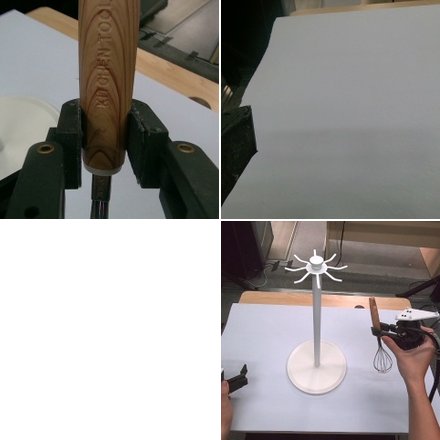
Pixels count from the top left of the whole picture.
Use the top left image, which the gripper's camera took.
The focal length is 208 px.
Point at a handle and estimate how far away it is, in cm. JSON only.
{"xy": [108, 86], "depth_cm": 8.4}
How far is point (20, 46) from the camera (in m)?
0.492
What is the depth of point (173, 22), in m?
1.859
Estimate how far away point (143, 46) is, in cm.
162.7
